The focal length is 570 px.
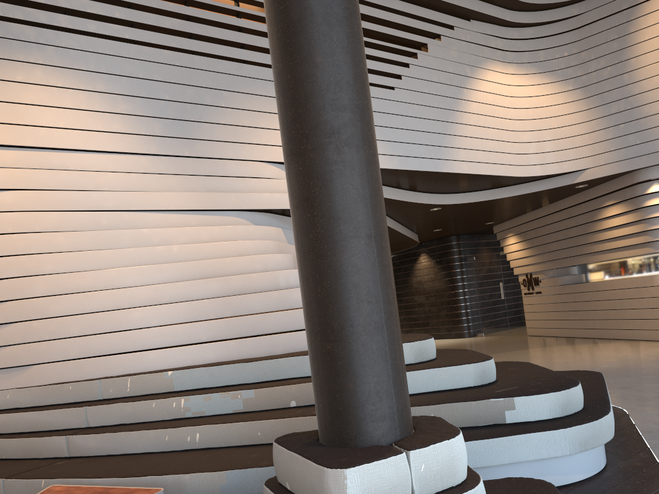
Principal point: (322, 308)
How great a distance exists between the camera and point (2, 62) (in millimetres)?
4651

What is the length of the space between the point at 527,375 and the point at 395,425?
2.39 meters

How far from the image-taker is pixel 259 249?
18.1 feet

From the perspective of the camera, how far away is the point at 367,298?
210cm

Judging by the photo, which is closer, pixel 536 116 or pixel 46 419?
pixel 46 419

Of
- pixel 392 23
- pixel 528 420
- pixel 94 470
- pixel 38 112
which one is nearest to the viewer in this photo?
pixel 528 420

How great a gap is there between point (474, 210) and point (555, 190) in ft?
4.99

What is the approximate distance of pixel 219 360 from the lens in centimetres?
455

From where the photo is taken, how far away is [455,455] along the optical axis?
2.04m

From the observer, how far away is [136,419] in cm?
422

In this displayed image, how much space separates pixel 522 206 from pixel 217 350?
8.32 m

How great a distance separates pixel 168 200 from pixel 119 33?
1.59 m

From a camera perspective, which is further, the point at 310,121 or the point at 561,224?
the point at 561,224

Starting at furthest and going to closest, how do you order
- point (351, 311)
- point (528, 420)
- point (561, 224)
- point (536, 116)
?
point (561, 224), point (536, 116), point (528, 420), point (351, 311)

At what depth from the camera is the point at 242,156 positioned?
19.4ft

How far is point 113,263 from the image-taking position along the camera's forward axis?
4908 mm

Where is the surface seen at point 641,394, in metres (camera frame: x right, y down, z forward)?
(3.12, 0.84, 5.56)

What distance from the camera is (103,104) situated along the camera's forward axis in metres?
5.11

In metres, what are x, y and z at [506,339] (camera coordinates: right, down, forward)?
(4.23, 0.71, 13.04)

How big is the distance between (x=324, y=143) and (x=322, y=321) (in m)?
0.66

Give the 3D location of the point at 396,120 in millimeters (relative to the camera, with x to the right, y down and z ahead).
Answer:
(952, -2421, 7313)

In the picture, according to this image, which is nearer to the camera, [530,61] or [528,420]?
[528,420]

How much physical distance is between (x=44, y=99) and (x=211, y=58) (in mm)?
1745
